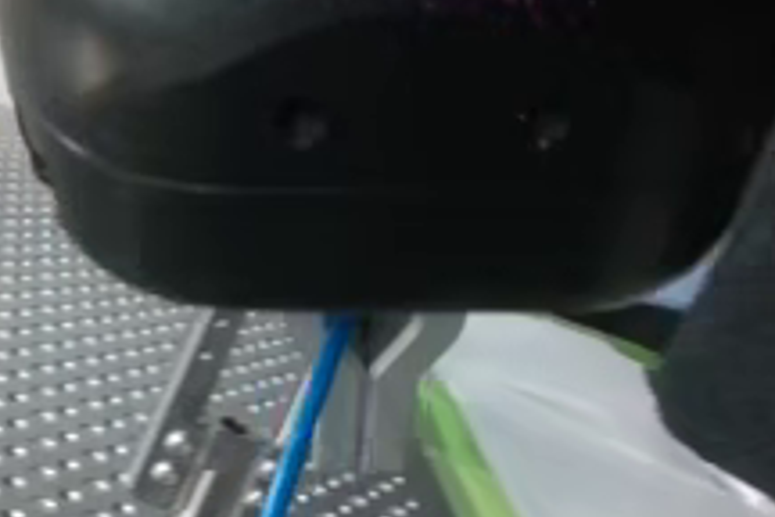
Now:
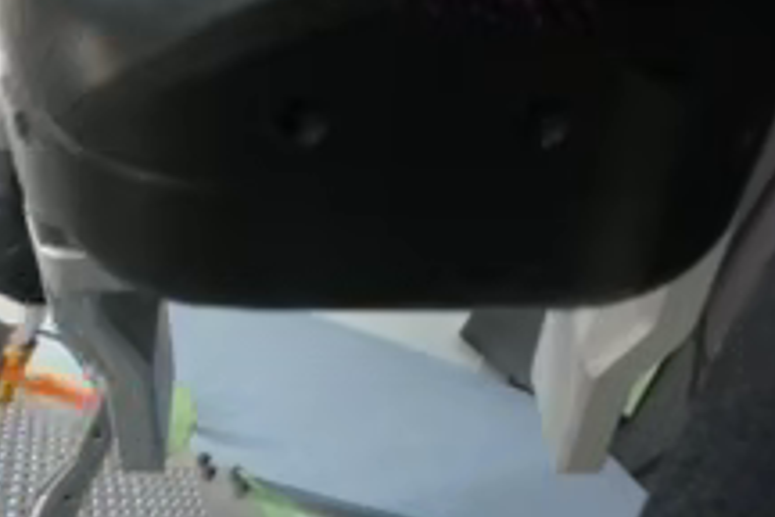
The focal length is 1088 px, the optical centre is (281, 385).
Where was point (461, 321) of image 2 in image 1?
hidden
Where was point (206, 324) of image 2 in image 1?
hidden
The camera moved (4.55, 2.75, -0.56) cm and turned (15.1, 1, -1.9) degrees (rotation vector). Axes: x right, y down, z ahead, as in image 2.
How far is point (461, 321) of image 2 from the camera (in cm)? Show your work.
Match in image 1: hidden, so can't triangulate
Depth ≈ 158.8 cm
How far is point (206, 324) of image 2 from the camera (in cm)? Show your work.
Match in image 1: hidden, so can't triangulate
Depth ≈ 119.4 cm
